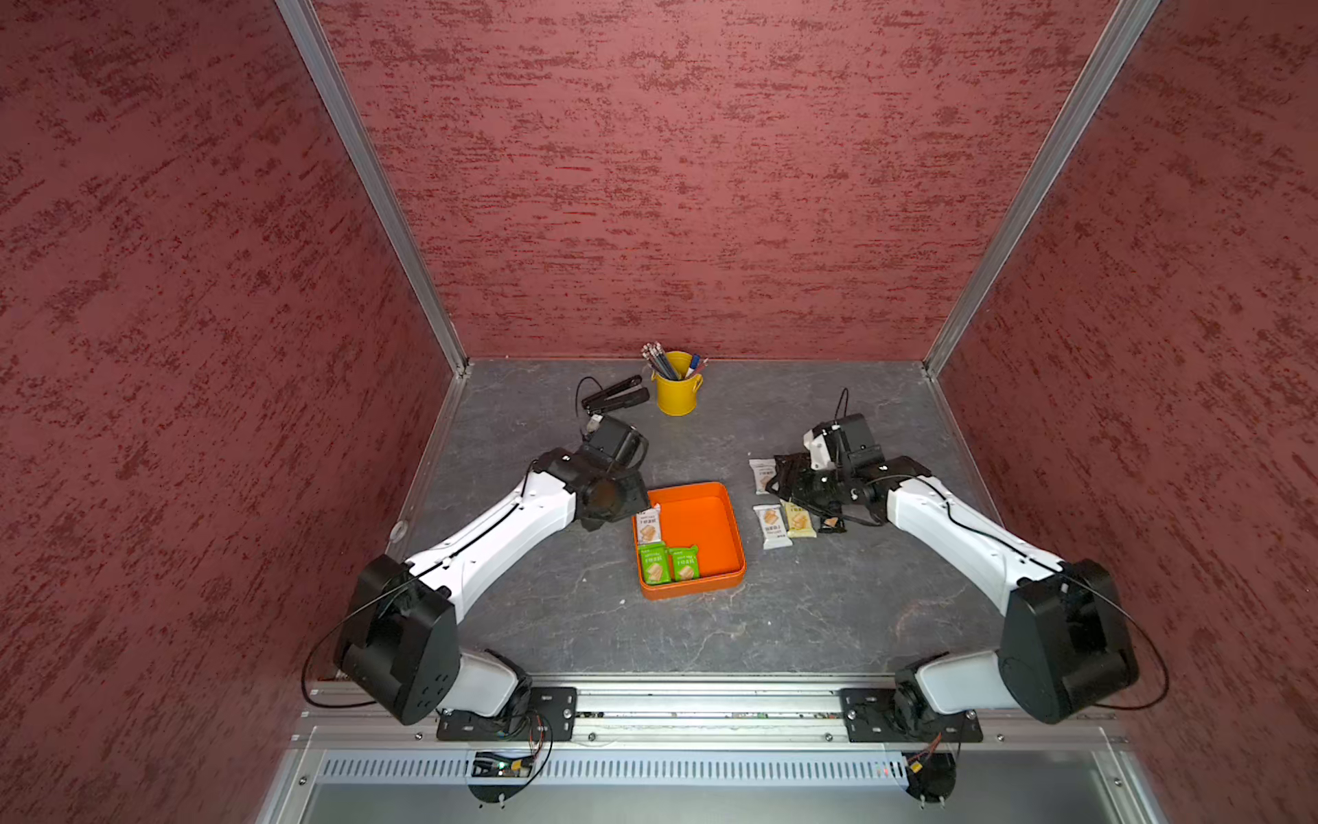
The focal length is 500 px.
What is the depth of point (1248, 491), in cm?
58.7
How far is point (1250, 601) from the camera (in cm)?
58.3
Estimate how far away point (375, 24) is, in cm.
73.7
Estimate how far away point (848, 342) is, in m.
1.234
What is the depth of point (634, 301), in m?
1.128
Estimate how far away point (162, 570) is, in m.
0.545
